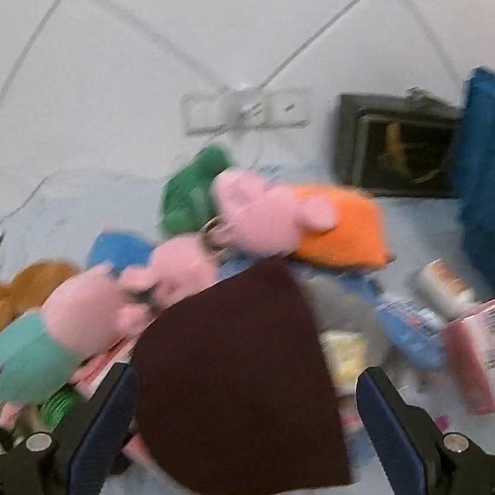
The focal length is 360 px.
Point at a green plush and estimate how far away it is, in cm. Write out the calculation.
Position in the image: (188, 205)
Edge pixels: (180, 233), (207, 145)
Apparent size = sqrt((207 - 180)**2 + (233 - 145)**2) = 92 px
Real size ~ 11.3 cm
Depth = focal length * real size / apparent size = 360 * 11.3 / 92 = 44.2 cm
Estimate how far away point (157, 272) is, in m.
0.404
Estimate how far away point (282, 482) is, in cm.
22.5
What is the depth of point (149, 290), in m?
0.413
